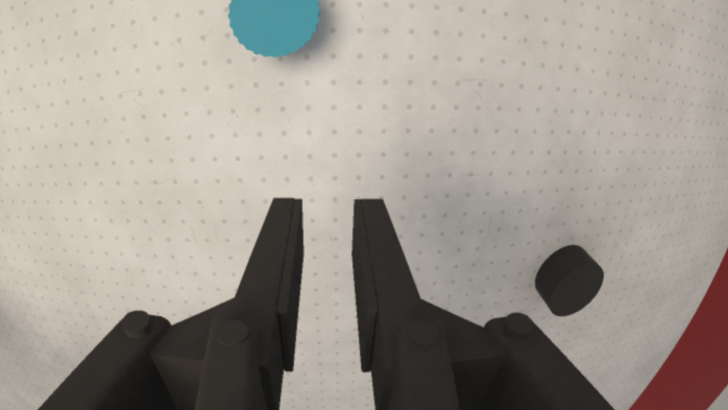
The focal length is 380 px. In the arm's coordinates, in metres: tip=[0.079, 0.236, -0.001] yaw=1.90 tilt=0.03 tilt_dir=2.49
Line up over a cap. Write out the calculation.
Cap: at (273, 13)
Spot straight below the gripper: (324, 124)
Error right in the image: about -0.021 m
Error up in the image: about 0.054 m
Image right, in the arm's axes = (cos(yaw), sin(yaw)) = (cos(1.90), sin(1.90)) = (-0.323, 0.946)
Image up, in the arm's axes = (-sin(yaw), cos(yaw)) = (-0.946, -0.323)
Move = error right * image right + error up * image up = -0.021 * (-0.323, 0.946) + 0.054 * (-0.946, -0.323) = (-0.044, -0.037) m
Goal = tip + move = (0.079, 0.236) + (-0.044, -0.037) = (0.035, 0.199) m
Distance to move = sqrt((-0.044)^2 + (-0.037)^2) = 0.057 m
Lined up to begin with (within 0.02 m)? 0.057 >= 0.02, so no
